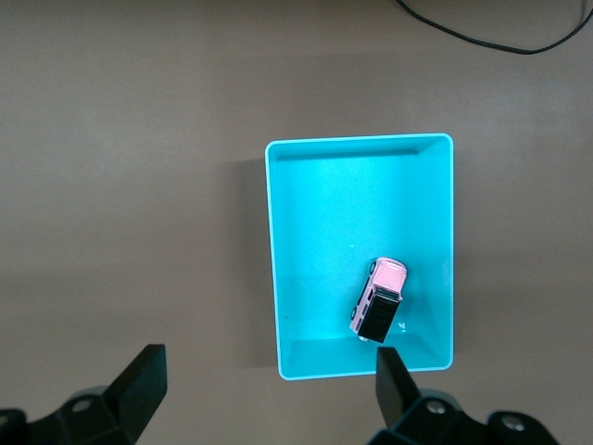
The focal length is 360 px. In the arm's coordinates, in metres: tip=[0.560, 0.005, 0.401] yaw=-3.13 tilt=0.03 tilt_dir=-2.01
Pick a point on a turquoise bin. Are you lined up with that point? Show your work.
Turquoise bin: at (353, 201)
Where the gripper would land: (285, 241)
Error right in the image ≈ 0.106 m
Error up in the image ≈ 0.060 m
Image right, in the arm's axes = (cos(yaw), sin(yaw)) = (cos(-3.13), sin(-3.13)) = (-1.000, -0.012)
Image up, in the arm's axes = (-sin(yaw), cos(yaw)) = (0.012, -1.000)
Move = error right × image right + error up × image up = 0.106 × (-1.000, -0.012) + 0.060 × (0.012, -1.000) = (-0.105, -0.061) m
Target = tip + move = (0.560, 0.005) + (-0.105, -0.061) = (0.455, -0.056) m
Distance to move = √((-0.105)² + (-0.061)²) = 0.121 m
Lined up (within 0.02 m)? 0.121 ≥ 0.02, so no
